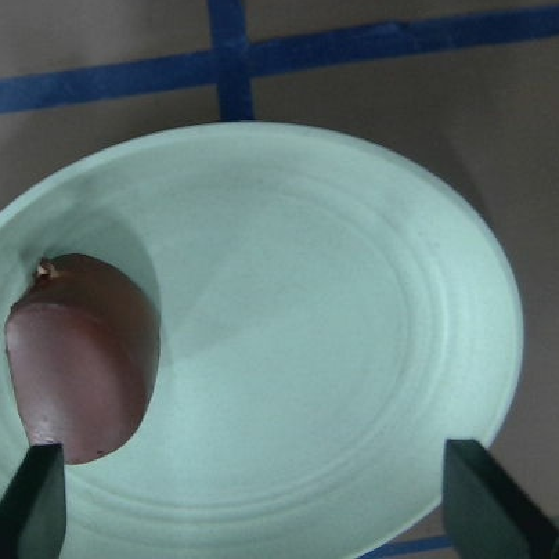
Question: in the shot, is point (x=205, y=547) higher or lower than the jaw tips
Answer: Lower

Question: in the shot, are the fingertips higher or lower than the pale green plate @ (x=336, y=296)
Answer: Lower

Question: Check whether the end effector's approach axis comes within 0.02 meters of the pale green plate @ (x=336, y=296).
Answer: No

